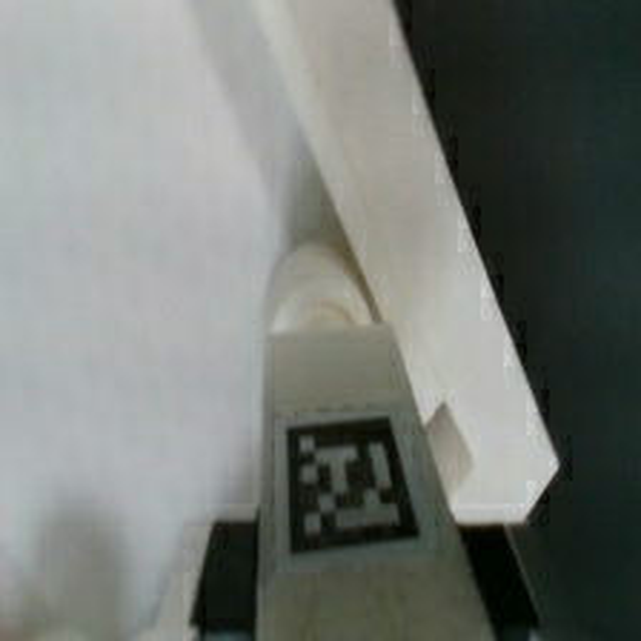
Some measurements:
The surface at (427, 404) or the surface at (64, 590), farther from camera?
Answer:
surface at (64, 590)
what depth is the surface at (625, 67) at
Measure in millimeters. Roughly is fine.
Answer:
150
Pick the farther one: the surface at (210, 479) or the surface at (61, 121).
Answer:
surface at (210, 479)
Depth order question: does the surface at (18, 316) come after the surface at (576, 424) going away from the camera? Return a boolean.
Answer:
False
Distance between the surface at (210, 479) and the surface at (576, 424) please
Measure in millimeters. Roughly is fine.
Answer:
134
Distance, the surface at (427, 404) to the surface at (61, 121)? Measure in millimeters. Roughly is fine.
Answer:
115
